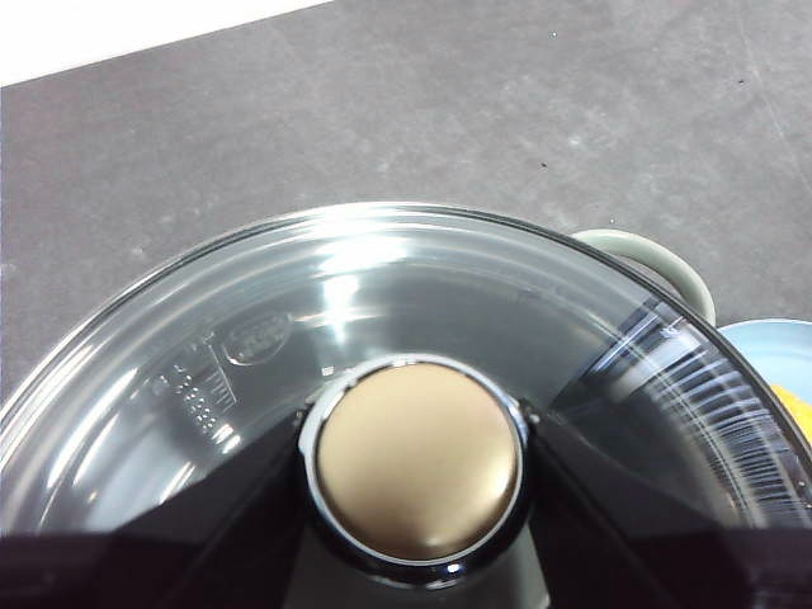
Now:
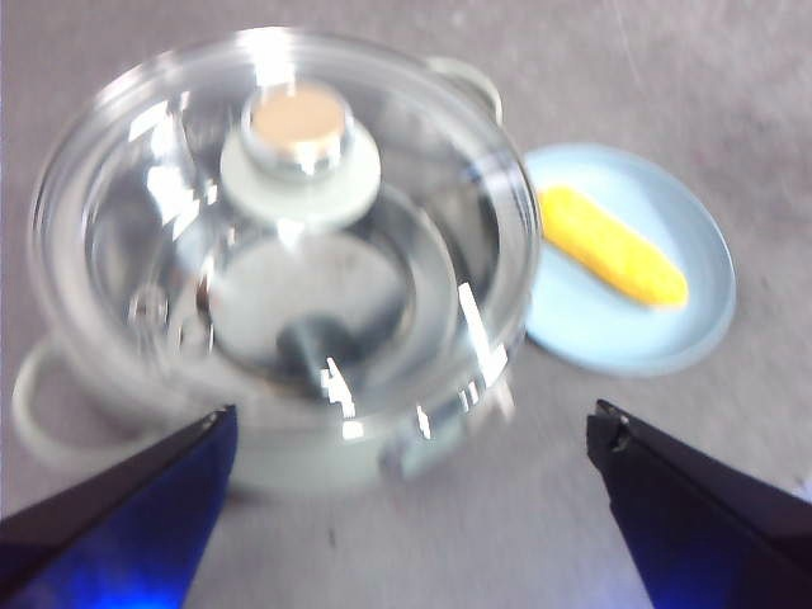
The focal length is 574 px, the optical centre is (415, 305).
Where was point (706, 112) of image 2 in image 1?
out of view
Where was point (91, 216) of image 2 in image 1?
hidden
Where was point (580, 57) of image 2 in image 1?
[739, 184]
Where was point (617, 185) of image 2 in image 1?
out of view
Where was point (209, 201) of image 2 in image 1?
hidden
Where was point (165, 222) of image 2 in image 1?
hidden
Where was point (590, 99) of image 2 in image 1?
[764, 239]
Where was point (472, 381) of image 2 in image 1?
out of view
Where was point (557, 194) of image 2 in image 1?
hidden
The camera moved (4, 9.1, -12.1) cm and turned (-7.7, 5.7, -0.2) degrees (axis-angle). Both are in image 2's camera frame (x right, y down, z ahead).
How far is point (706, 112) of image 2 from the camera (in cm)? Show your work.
Same point in image 1: out of view, so can't triangulate
Estimated depth ~ 55.0 cm
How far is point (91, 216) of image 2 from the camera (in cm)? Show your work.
Same point in image 1: hidden, so can't triangulate
Estimated depth ~ 28.4 cm
